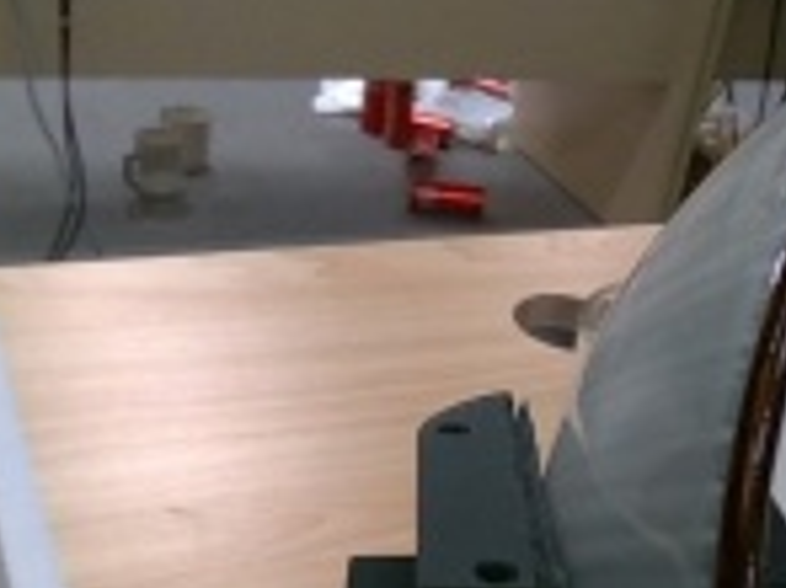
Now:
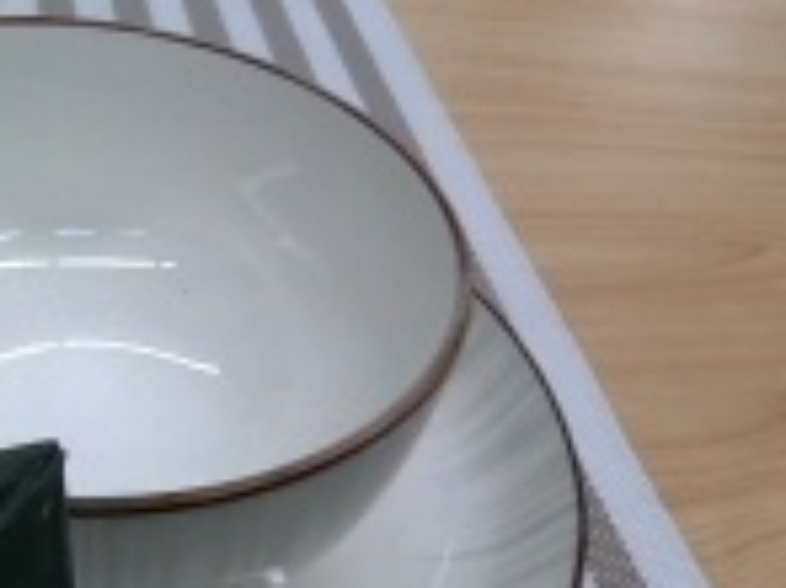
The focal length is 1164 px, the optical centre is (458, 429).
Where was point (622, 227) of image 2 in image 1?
[177, 520]
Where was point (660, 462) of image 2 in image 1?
out of view
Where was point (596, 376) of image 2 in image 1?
out of view
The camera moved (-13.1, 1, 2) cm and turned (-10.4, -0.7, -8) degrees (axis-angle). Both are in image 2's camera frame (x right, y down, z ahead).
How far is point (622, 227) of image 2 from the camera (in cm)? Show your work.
Match in image 1: (177, 520)
Lens distortion: small
With the camera's turn undone = (177, 520) rotated by (10.4, 0.7, 8) degrees = (195, 270)
Disparity in x = 195 - 622 = -427 px
Pixels from centre = 195 - 458 = -263 px
Depth = (focal length × move right - pixels from centre × move ahead) / disparity = (1164 × (-13.1) - (-263) × 2) / (-427) = (-15248.4 - (-526)) / (-427) = -14722.4 / (-427) = 34.5 cm
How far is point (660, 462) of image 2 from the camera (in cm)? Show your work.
Match in image 1: out of view, so can't triangulate
Depth by eye ≈ 27.9 cm
